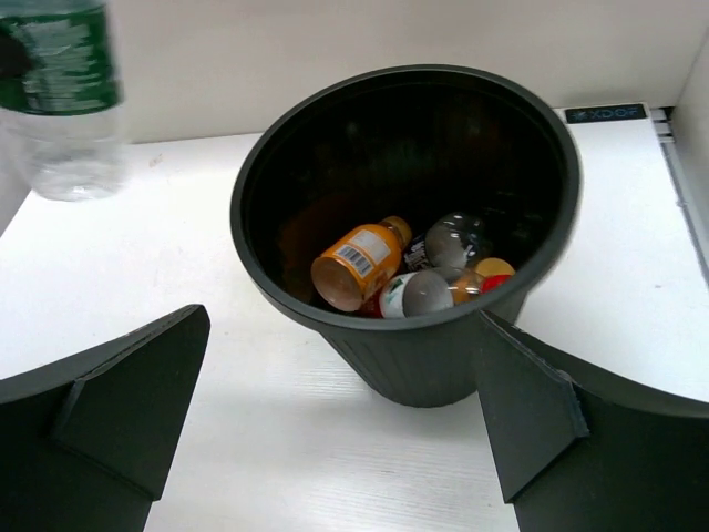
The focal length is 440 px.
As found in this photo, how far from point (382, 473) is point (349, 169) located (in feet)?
1.030

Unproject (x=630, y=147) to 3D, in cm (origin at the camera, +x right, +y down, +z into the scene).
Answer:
(39.0, -17.6, 60.7)

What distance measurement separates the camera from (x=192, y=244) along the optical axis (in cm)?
67.7

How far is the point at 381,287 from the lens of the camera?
0.439 m

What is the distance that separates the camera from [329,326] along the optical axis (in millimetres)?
244

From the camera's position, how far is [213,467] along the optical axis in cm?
49.3

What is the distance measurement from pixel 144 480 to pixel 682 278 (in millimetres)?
582

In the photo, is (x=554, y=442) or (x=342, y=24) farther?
(x=342, y=24)

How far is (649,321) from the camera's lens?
478 millimetres

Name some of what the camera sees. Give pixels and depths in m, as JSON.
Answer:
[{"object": "held bottle", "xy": [62, 100], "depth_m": 0.231}, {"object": "orange bottle", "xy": [356, 264], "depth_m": 0.401}, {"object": "bin", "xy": [257, 262], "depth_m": 0.291}]

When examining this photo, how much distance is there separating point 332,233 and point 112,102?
24.3 centimetres

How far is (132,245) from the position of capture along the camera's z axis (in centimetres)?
70.4

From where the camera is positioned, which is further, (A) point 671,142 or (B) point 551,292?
(A) point 671,142

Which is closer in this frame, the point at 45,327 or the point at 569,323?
the point at 569,323

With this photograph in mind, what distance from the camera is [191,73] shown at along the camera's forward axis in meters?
0.710

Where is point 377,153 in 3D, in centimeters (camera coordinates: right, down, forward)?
(2.1, -11.3, 41.3)

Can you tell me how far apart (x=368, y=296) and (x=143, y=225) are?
19.30 inches

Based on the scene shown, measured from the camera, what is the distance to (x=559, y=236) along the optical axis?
24.3 cm
